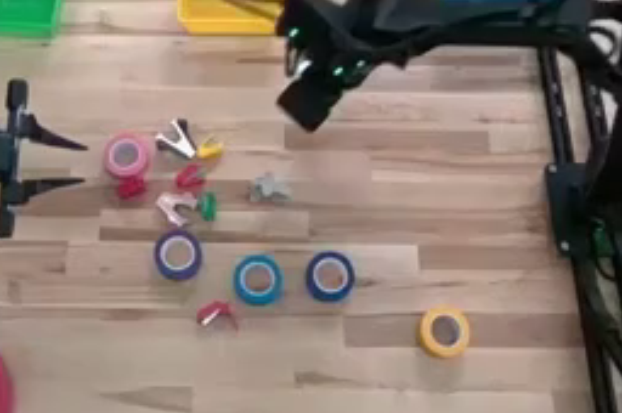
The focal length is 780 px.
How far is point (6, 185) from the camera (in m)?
0.878
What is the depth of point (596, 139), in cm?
92.5
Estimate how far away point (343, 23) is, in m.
0.850
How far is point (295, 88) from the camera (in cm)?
95.6
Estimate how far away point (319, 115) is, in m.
0.956
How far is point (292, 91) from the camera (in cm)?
95.4
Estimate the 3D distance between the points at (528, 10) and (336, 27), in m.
0.209
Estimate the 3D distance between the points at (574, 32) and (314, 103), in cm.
34.2
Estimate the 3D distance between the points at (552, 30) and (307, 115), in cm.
32.7
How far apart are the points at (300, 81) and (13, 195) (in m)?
0.366
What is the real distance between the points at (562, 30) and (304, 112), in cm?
33.8
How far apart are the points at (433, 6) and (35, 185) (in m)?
0.485
